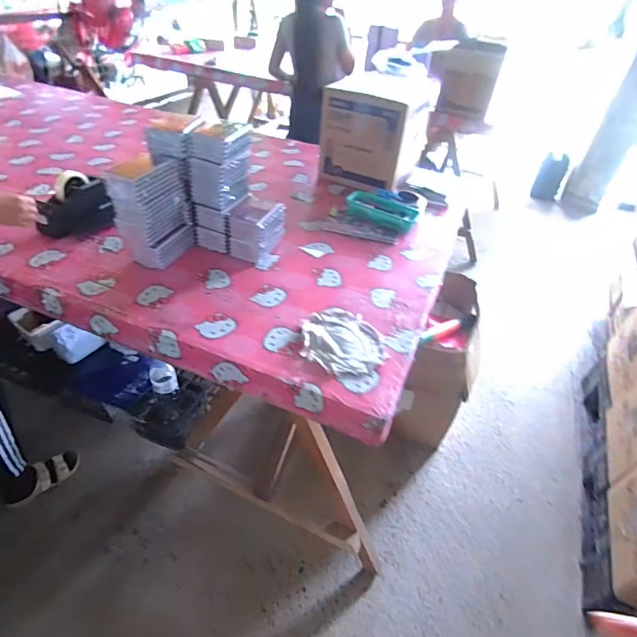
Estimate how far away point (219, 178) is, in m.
1.03
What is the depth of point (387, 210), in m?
1.29
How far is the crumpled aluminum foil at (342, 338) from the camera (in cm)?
89.2
